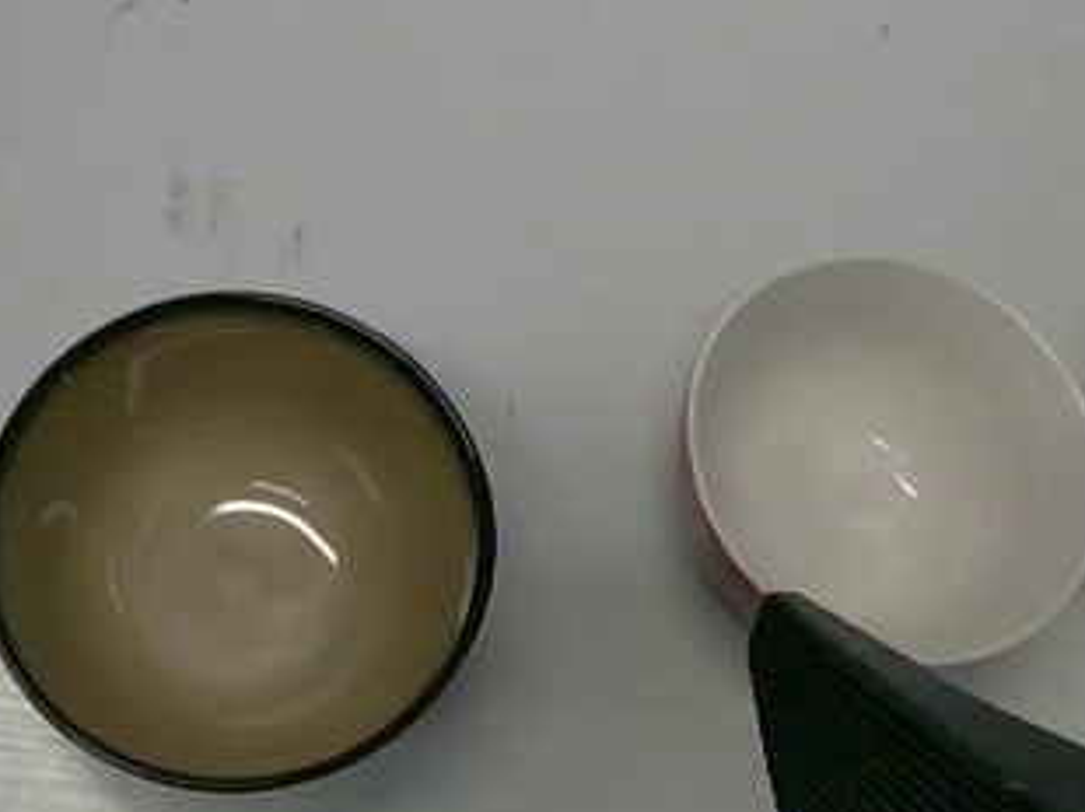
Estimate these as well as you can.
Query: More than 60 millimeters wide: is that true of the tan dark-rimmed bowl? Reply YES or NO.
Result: YES
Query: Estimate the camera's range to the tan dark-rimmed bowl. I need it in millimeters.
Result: 378 millimeters
